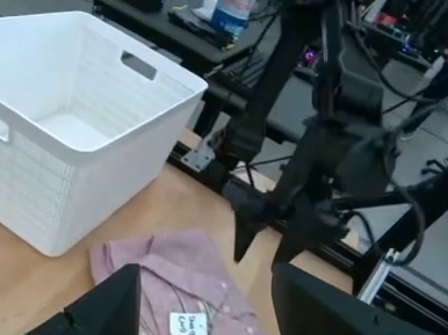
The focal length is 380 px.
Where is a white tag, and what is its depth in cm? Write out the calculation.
Pixel: (187, 323)
Opposite edges: (169, 325), (206, 326)
Apparent size = √((206 − 169)² + (326 − 325)²) = 37 px
Real size ≈ 5.0 cm
Distance = focal length × real size / apparent size = 380 × 5.0 / 37 = 51.4 cm
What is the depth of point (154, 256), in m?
0.553
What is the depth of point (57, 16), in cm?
66.0
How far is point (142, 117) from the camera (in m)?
0.758
